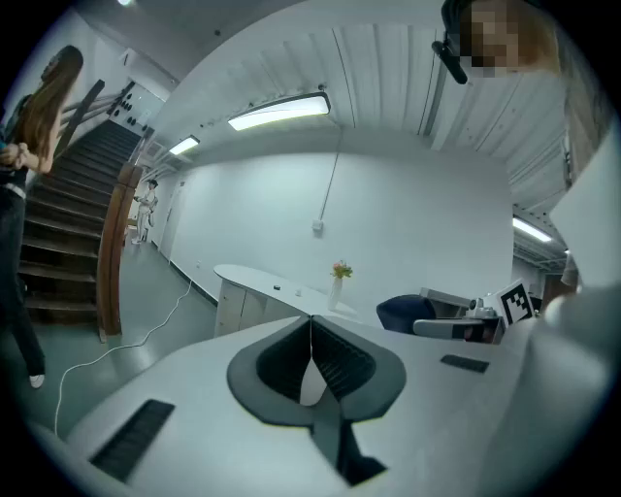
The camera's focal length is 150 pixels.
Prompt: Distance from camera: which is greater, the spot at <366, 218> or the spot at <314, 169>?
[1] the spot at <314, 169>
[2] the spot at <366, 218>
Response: 1

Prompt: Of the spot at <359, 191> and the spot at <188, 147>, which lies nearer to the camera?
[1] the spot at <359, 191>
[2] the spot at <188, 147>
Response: 1

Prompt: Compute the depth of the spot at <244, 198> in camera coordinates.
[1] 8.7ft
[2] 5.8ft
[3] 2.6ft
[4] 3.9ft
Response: 2

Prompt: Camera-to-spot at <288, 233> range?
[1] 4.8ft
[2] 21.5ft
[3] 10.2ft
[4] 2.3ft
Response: 1

